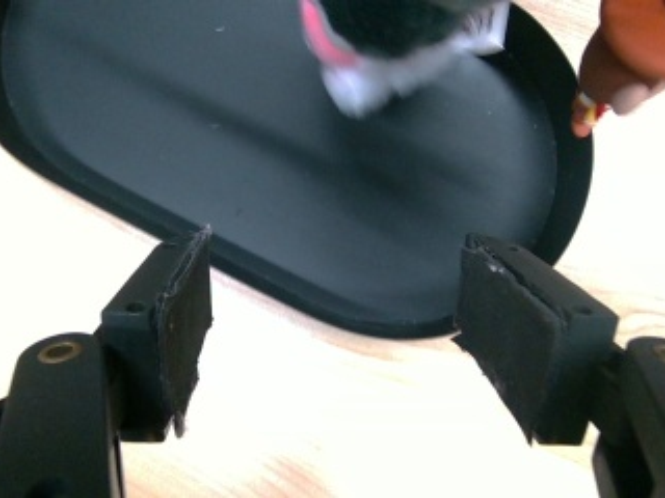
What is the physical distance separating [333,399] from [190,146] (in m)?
0.145

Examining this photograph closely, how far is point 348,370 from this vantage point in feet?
0.727

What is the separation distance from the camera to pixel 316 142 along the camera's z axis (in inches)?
8.64

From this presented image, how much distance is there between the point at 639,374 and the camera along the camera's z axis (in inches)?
2.55

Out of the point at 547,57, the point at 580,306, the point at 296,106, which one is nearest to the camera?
the point at 580,306

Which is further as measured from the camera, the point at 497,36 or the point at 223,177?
the point at 223,177

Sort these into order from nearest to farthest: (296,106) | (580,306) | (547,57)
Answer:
(580,306) < (547,57) < (296,106)

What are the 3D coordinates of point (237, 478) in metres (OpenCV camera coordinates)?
(-0.048, 0.116, 0.224)

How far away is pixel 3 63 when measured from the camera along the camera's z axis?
22.4 cm

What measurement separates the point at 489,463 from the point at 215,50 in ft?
0.790

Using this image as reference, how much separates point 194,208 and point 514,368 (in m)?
0.176

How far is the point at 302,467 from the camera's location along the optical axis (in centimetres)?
22.3

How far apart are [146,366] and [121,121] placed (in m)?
0.193

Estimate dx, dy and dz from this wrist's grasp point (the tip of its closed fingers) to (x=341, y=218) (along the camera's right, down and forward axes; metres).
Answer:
(0.004, -0.021, 0.107)

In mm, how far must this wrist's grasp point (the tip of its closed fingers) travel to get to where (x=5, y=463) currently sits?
78

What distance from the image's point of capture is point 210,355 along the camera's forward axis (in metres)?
0.224

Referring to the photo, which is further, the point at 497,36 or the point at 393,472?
the point at 393,472

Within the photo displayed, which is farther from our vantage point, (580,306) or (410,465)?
(410,465)

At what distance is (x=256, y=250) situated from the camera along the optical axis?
0.221m

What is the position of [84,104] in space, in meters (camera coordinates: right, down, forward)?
(-0.129, -0.075, 0.224)

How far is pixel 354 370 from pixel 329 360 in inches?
0.51

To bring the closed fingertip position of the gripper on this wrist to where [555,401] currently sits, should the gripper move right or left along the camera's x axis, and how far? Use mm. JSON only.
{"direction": "right", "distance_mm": 36}

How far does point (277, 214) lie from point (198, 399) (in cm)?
10.2

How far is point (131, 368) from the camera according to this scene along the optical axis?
6.8cm

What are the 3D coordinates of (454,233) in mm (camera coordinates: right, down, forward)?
(57, -7, 218)

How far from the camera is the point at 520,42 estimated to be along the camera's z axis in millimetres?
202

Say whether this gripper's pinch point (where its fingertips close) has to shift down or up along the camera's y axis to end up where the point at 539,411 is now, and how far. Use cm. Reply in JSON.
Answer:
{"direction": "down", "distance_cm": 2.0}
